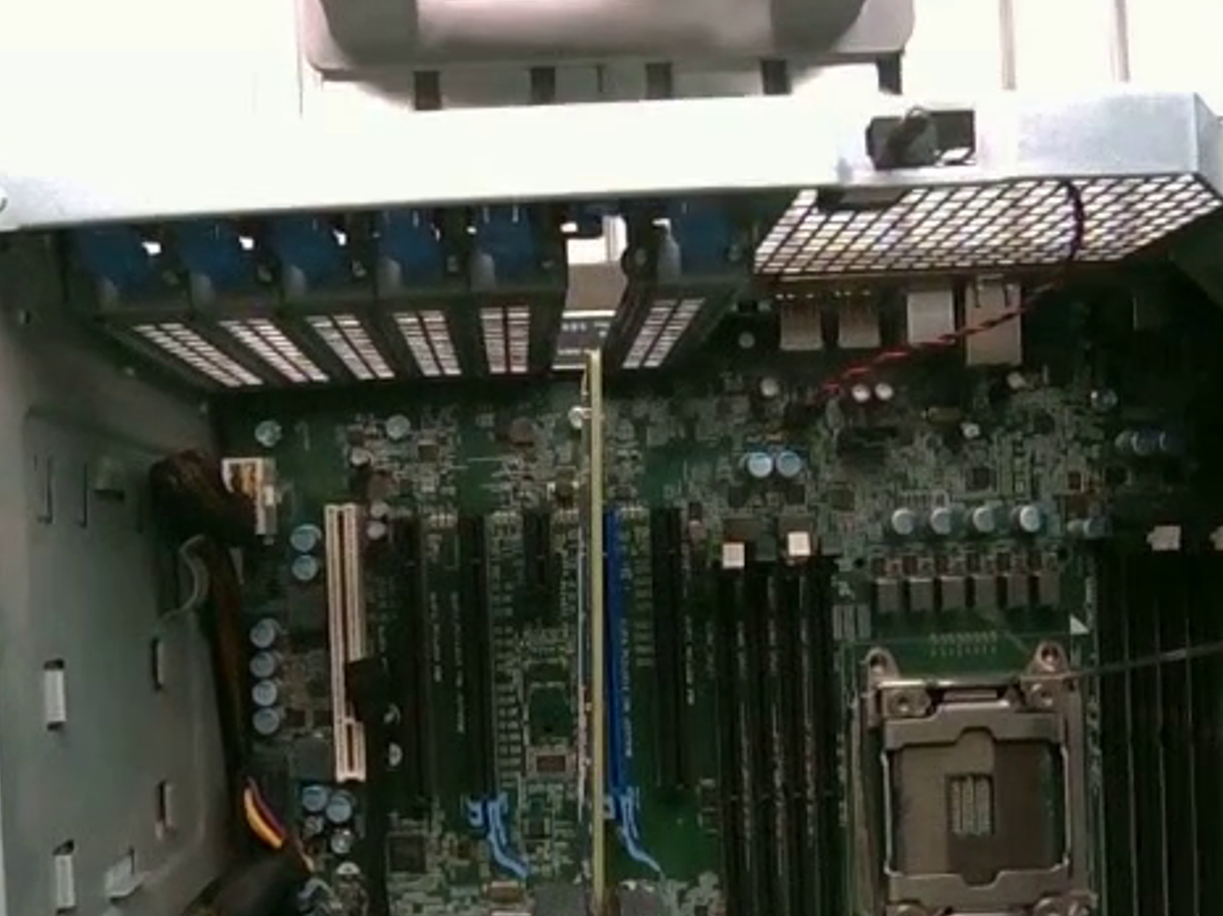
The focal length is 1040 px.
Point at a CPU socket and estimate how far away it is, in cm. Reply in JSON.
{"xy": [969, 764], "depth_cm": 33.0}
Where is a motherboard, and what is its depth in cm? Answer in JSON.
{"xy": [921, 725], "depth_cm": 32.7}
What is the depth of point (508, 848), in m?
0.332
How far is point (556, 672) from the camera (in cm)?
33.2
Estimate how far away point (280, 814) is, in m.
0.303
